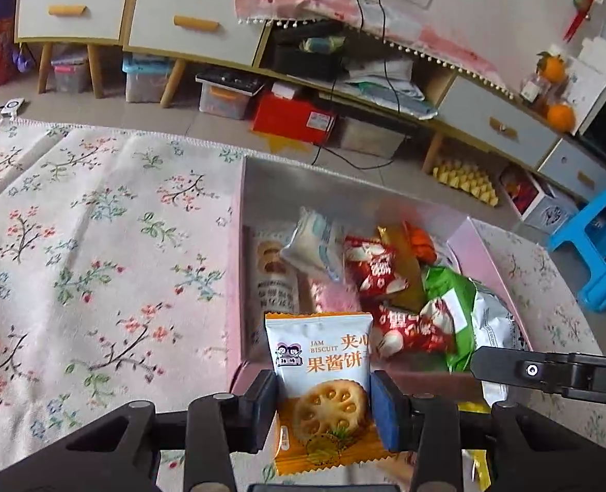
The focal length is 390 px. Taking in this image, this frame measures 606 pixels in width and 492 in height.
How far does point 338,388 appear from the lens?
0.444 ft

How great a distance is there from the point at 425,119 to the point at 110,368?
1.062 metres

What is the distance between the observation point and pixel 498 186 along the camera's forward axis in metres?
1.437

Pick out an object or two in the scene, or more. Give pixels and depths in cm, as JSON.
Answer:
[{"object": "orange jam biscuit packet", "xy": [320, 379], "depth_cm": 13.8}, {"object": "flowery worktop", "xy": [67, 270], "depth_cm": 23.5}]

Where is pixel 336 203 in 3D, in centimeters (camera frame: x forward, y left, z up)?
(36.5, -3.1, 4.0)

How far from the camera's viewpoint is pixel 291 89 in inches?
40.80

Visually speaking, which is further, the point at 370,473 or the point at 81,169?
the point at 81,169

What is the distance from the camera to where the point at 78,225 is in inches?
10.46

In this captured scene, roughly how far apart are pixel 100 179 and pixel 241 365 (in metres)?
0.227

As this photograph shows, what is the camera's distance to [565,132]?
107.0 centimetres

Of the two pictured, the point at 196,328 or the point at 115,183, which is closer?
the point at 196,328

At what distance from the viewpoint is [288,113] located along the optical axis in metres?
1.059

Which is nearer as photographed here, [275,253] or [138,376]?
[138,376]

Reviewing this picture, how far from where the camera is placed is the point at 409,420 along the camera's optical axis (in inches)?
3.66

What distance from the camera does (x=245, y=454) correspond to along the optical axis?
0.636 feet

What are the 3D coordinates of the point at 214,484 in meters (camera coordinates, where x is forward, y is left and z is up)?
(0.058, 0.017, -0.042)

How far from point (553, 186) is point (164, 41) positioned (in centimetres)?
141.4

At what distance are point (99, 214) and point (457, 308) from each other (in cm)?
29.7
